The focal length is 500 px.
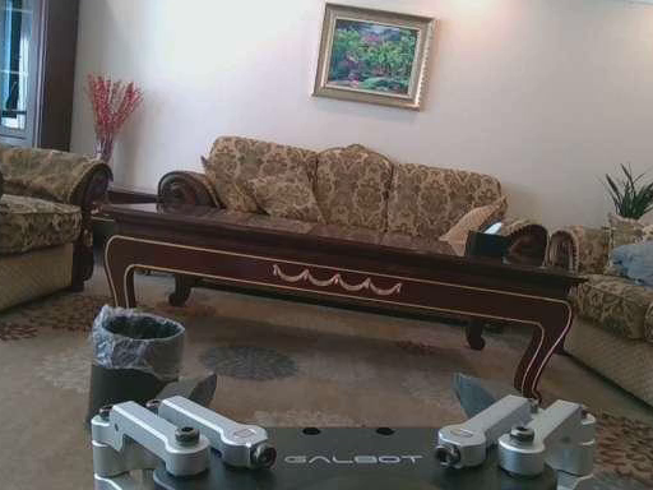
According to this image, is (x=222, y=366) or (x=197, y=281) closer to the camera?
(x=222, y=366)

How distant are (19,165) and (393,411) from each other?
203.5 centimetres

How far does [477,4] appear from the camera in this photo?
3656mm

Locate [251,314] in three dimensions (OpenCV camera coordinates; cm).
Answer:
(-37.9, 35.5, 252.5)

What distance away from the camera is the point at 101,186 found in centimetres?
249.8

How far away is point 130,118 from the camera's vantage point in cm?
373.8

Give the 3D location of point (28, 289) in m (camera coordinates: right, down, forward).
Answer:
(-1.232, 0.182, 2.015)

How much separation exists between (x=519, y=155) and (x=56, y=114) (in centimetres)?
336.3

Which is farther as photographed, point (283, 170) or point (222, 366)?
point (283, 170)

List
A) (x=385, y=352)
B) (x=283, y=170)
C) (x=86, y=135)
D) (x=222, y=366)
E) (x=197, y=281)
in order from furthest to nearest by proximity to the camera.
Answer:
(x=86, y=135) → (x=283, y=170) → (x=197, y=281) → (x=385, y=352) → (x=222, y=366)

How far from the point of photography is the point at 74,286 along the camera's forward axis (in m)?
2.416

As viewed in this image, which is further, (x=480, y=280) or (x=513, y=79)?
(x=513, y=79)

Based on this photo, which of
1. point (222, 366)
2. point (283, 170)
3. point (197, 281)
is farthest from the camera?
point (283, 170)

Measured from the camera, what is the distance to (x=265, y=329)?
7.545 ft

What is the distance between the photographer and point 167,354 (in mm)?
1195

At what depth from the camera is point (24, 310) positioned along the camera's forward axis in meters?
2.028

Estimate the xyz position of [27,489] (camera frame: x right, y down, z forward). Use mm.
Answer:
(-594, 486, 946)

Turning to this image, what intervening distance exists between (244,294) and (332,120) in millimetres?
1568

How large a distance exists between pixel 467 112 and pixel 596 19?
1095mm

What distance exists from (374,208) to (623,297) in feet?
5.700

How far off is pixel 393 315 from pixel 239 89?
2.050 metres

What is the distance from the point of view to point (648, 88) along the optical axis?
3.702m

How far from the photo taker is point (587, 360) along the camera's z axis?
7.697 feet
